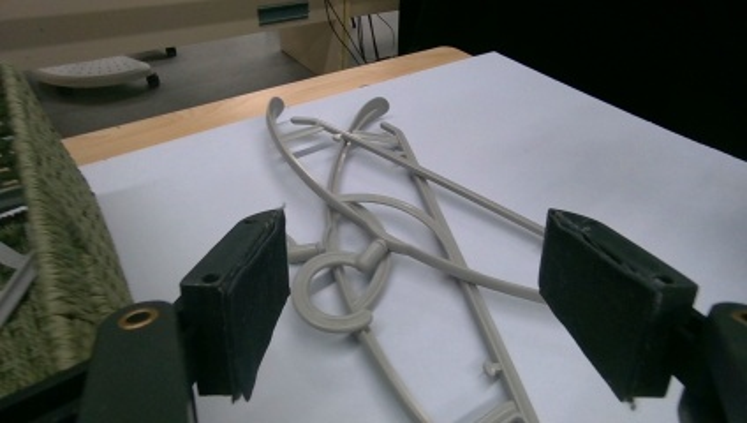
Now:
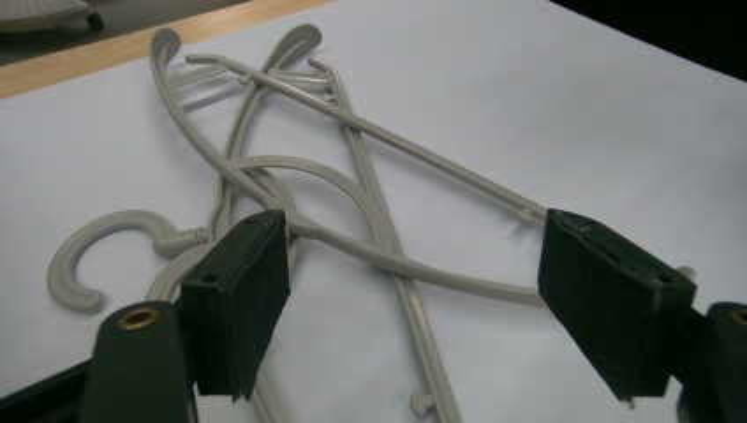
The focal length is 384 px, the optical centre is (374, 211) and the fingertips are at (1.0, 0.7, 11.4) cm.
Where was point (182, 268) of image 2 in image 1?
[309, 271]
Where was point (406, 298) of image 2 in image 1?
[473, 299]
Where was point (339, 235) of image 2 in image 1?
[418, 250]
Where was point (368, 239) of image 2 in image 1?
[440, 254]
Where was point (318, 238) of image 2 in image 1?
[404, 253]
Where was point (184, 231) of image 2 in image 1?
[306, 243]
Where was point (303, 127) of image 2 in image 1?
[381, 174]
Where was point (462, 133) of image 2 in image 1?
[503, 183]
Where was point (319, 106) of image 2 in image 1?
[393, 158]
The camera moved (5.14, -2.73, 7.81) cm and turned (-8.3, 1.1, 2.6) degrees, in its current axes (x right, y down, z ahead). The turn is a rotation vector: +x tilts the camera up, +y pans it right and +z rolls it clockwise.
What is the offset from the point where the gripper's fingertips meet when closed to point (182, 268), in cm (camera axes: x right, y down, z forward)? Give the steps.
In image 1: (309, 271)
Lens distortion: small
Corrected for the turn = (309, 271) rotated by (8.3, -1.1, -2.6) degrees = (304, 218)
Parallax in x = 304 - 182 = 122 px
Pixels from centre = 304 - 374 = -70 px
Depth = (focal length * move right - pixels from centre * move ahead) / parallax = (384 * 5.14 - (-70) * 7.81) / 122 = (1973.76 - (-546.7)) / 122 = 2520.46 / 122 = 20.7 cm
Right of the camera = (x - centre x) * depth / focal length = (182 - 374) * 20.7 / 384 = -10.3 cm
Down from the camera = (y - centre y) * depth / focal length = (268 - 211) * 20.7 / 384 = 3.1 cm
Offset = (right, down, depth) - fingertips = (-10.3, 3.1, 20.7) - (1.0, 0.7, 11.4) = (-11.3, 2.4, 9.3) cm
If I closed now, would that point be between the fingertips? no
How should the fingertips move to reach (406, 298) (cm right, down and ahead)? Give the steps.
In image 1: (473, 299)
Lens distortion: small
Corrected for the turn = (473, 299) rotated by (8.3, -1.1, -2.6) degrees = (466, 237)
Parallax in y = 237 - 298 = -61 px
Pixels from centre = 237 - 211 = 26 px
Depth = (focal length * move down - pixels from centre * move ahead) / parallax = (384 * (-2.73) - 26 * 7.81) / (-61) = (-1048.32 - 203.06) / (-61) = -1251.38 / (-61) = 20.5 cm
Right of the camera = (x - centre x) * depth / focal length = (406 - 374) * 20.5 / 384 = 1.7 cm
Down from the camera = (y - centre y) * depth / focal length = (298 - 211) * 20.5 / 384 = 4.6 cm
Offset = (right, down, depth) - fingertips = (1.7, 4.6, 20.5) - (1.0, 0.7, 11.4) = (0.7, 3.9, 9.1) cm
If I closed now, would that point be between the fingertips? no
